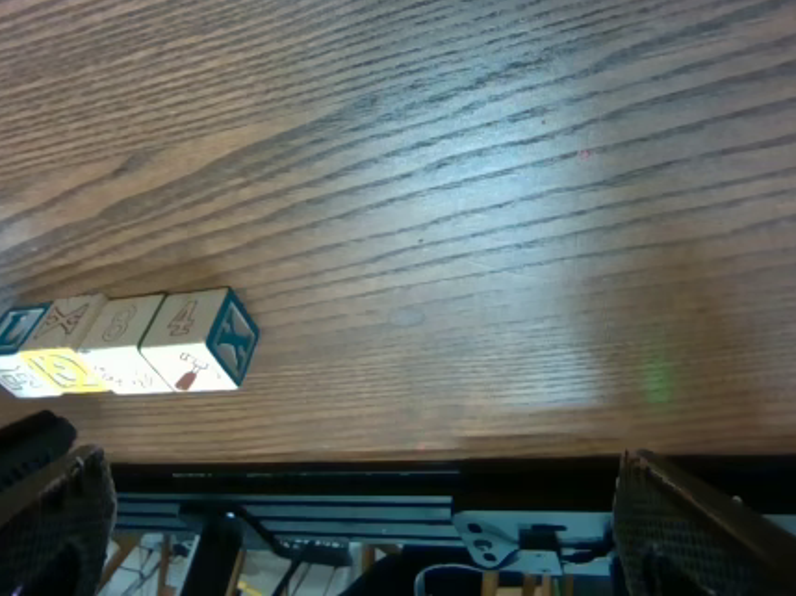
Q1. Do we move right or left to line up with the printed pale block @ (108, 351)?
A1. left

Q2. Suppose you drive the end effector forward by 6.3 centimeters. Would you still come up short of the printed pale block @ (108, 351)?
A2. yep

